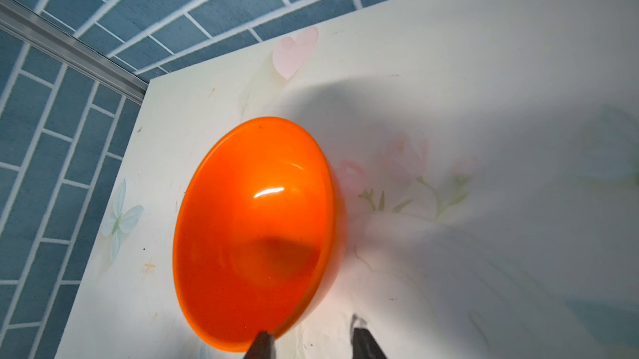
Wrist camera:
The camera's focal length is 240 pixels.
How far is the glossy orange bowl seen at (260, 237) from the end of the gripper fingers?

The gap between the jaw tips and the glossy orange bowl seen at (260, 237) is about 0.081 meters.

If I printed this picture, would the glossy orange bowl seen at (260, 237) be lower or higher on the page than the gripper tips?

The glossy orange bowl seen at (260, 237) is higher in the picture.

